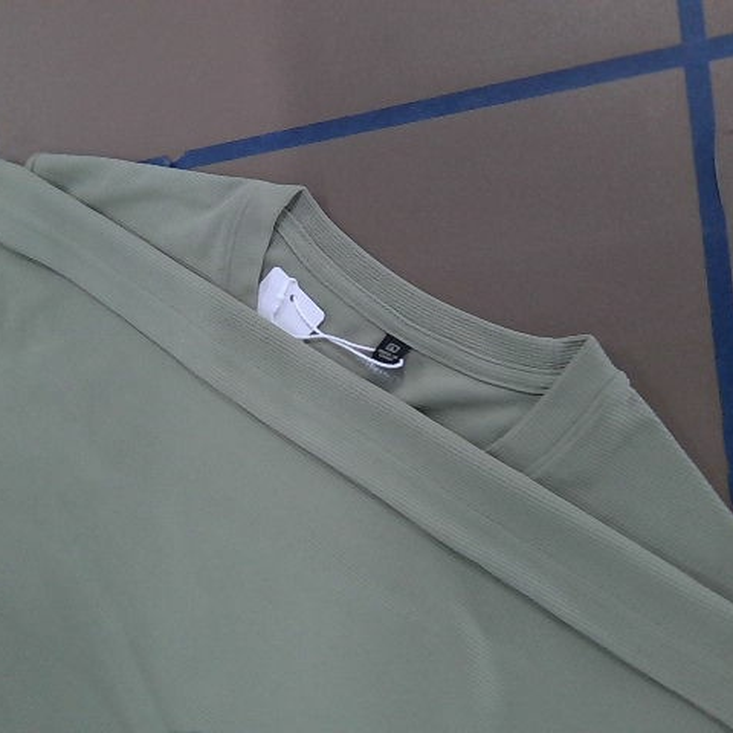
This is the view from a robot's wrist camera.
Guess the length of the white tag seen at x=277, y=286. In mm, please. about 38 millimeters
